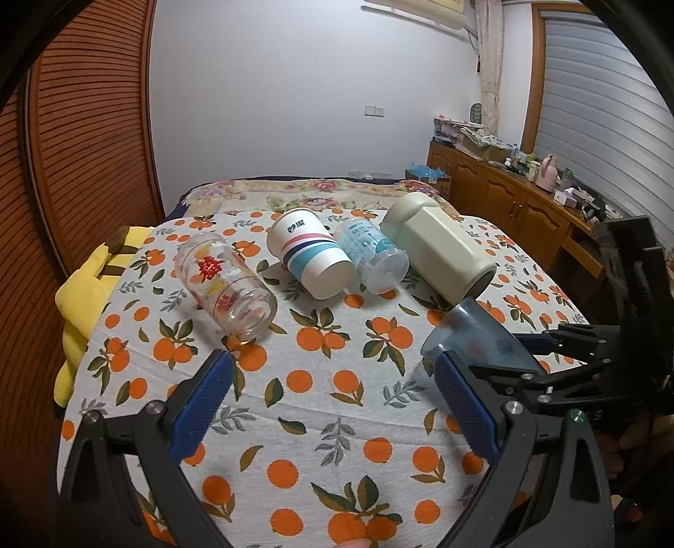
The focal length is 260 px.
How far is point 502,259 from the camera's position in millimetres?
388

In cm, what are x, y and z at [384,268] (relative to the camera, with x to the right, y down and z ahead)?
(5.1, -1.2, 26.5)

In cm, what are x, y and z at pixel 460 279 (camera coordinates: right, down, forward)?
(12.7, 0.0, 24.2)

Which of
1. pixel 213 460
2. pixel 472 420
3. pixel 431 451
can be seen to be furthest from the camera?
pixel 431 451

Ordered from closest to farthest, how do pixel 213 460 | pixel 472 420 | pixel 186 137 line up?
pixel 472 420 → pixel 213 460 → pixel 186 137

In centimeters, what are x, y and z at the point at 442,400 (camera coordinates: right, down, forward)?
(9.1, 10.2, 18.9)

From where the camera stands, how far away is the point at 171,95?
1.372 meters

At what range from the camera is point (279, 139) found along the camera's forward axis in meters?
1.888

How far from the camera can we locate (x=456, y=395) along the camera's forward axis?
8.8 centimetres

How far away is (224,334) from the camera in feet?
0.733

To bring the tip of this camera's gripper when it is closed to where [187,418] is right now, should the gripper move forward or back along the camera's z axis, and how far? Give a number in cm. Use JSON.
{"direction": "back", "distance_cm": 6.3}

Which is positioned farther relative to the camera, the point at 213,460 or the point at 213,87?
the point at 213,87

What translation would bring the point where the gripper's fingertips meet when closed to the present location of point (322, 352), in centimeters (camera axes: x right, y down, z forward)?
(-1.1, 2.9, 9.1)

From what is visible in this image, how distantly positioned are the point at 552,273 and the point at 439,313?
142.6cm

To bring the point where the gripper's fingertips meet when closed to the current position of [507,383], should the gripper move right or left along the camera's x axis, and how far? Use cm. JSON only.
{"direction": "right", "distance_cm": 10.5}

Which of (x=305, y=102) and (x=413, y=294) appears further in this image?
(x=305, y=102)

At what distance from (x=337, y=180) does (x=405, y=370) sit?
4.591ft

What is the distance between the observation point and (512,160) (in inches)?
58.80

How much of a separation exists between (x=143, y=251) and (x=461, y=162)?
214.4 centimetres

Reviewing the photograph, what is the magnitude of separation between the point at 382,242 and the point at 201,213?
955mm

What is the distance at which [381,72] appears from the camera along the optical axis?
5.386ft

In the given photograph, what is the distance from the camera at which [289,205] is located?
1123mm

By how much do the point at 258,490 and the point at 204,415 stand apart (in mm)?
98

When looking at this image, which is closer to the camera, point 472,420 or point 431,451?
point 472,420

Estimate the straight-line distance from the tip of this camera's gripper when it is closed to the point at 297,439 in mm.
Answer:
87

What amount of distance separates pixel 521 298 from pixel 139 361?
0.475m

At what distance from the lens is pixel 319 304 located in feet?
0.882
